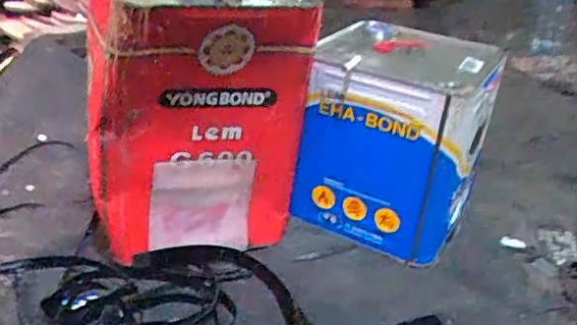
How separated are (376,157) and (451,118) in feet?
0.407

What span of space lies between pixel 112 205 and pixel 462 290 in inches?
18.30

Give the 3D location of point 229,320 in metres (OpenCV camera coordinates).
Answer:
(-0.070, 0.187, 0.675)

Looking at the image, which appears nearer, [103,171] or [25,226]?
[103,171]

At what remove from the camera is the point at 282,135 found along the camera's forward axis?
75.1 centimetres

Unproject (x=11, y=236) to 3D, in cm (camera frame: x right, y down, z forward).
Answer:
(-36.1, 9.6, 74.4)

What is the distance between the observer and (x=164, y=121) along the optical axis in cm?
67.6

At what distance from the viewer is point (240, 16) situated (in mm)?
608

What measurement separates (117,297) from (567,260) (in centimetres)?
62.6

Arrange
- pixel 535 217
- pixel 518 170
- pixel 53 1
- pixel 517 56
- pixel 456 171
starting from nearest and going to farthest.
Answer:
pixel 456 171
pixel 535 217
pixel 518 170
pixel 53 1
pixel 517 56

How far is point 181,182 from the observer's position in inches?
28.77

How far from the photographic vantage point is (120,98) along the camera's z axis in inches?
25.21

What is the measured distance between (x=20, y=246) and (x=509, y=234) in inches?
27.82

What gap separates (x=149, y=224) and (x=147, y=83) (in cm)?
19.6

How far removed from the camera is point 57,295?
26.90 inches

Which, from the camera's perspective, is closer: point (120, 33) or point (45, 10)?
point (120, 33)

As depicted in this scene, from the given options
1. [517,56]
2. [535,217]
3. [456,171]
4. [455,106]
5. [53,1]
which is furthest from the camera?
[517,56]

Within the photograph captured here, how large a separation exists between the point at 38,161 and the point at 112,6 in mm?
403

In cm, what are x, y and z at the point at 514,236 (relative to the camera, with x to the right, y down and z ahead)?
(34.7, 11.3, 87.8)

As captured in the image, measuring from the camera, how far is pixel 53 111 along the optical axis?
95.9cm

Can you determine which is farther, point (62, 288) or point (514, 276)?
point (514, 276)

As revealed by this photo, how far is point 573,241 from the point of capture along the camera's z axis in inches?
34.09

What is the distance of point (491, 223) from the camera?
35.19 inches
